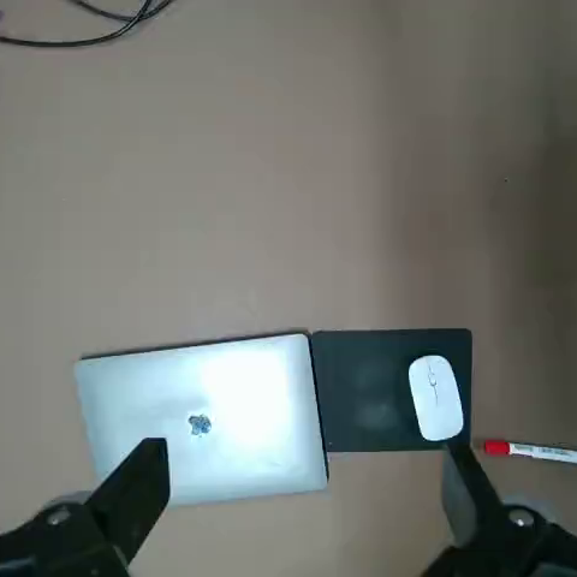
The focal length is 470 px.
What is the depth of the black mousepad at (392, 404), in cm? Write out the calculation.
Physical size ≈ 16.0 cm
Edges: (391, 331), (393, 450)
Size in the image = sqrt((393 - 391)^2 + (450 - 331)^2) = 119 px
Distance = focal length * physical size / size in the image = 470 * 16.0 / 119 = 63.2 cm
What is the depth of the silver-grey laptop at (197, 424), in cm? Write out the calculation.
Physical size ≈ 30.5 cm
Edges: (88, 438), (318, 410)
Size in the image = sqrt((318 - 88)^2 + (438 - 410)^2) = 232 px
Distance = focal length * physical size / size in the image = 470 * 30.5 / 232 = 61.8 cm
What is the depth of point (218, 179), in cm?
58.0
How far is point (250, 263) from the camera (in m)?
0.59
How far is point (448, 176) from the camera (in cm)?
58.0
